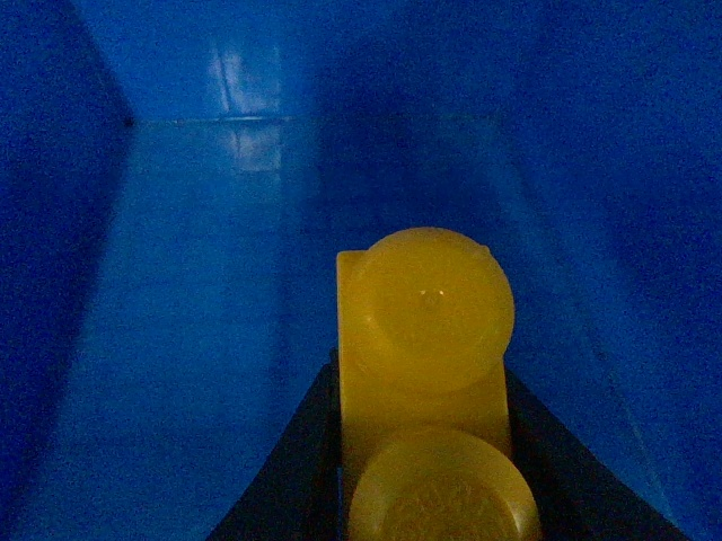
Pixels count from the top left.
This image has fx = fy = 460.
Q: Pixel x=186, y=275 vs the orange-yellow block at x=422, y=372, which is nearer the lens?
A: That would be the orange-yellow block at x=422, y=372.
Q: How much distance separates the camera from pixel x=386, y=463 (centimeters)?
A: Roughly 7.1 centimetres.
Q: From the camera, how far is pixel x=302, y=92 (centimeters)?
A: It's roughly 35.4 centimetres from the lens.
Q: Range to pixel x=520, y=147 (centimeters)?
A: 35.2 centimetres or so.
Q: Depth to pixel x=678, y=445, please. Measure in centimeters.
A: Somewhere near 21.6 centimetres.
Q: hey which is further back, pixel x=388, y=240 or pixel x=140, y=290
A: Pixel x=140, y=290 is deeper.
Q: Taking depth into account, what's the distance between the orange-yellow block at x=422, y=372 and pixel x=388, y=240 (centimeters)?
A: Close to 2.5 centimetres.
